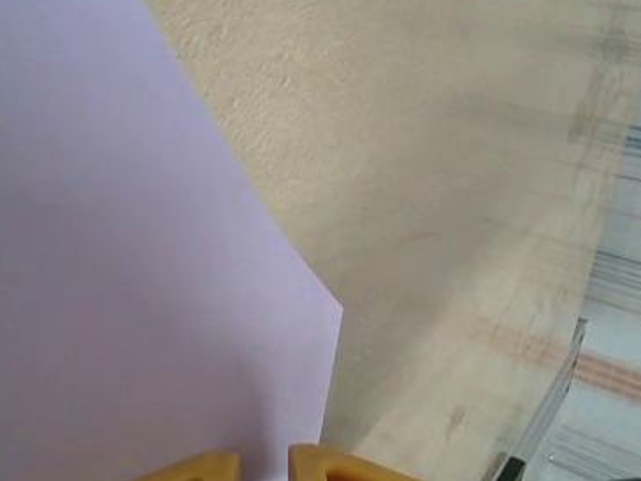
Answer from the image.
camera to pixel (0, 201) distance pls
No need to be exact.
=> About 7 cm
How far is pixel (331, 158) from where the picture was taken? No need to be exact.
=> About 14 cm
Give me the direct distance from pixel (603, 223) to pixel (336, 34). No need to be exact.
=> About 51 cm
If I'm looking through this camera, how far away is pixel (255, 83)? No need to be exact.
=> About 11 cm
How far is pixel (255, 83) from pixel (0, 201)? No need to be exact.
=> About 5 cm
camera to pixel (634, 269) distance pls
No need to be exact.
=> About 63 cm
